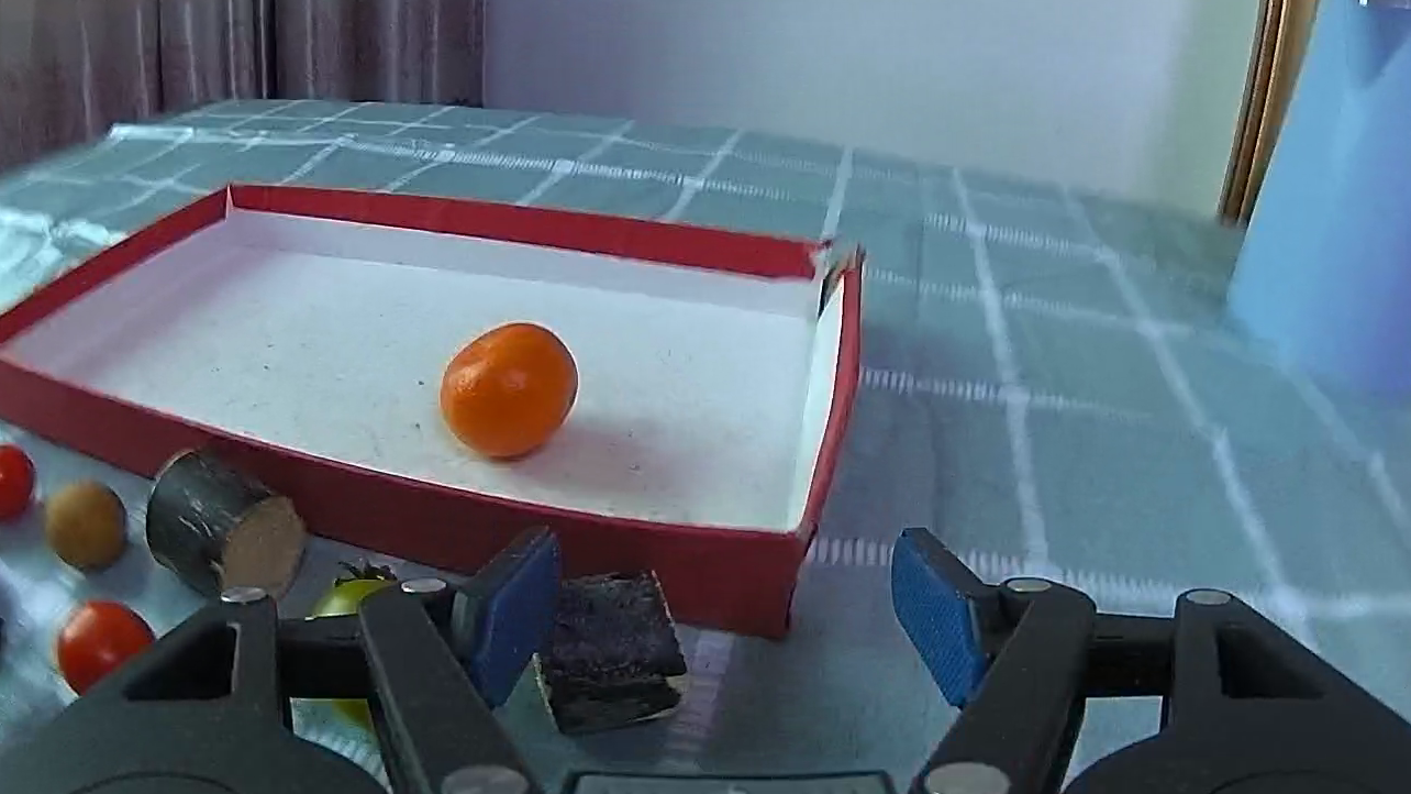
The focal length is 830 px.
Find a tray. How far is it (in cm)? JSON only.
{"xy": [287, 332], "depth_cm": 30.9}
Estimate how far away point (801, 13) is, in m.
1.109
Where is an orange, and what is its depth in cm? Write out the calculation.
Pixel: (507, 396)
Opposite edges: (459, 439), (560, 339)
Size in pixels = √((560 − 459)² + (439 − 339)²) = 142 px
True size ≈ 4.4 cm
Distance = focal length × true size / size in pixels = 830 × 4.4 / 142 = 25.7 cm
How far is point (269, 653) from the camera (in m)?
0.073
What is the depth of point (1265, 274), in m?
0.408
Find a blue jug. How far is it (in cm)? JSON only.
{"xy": [1362, 228], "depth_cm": 34.3}
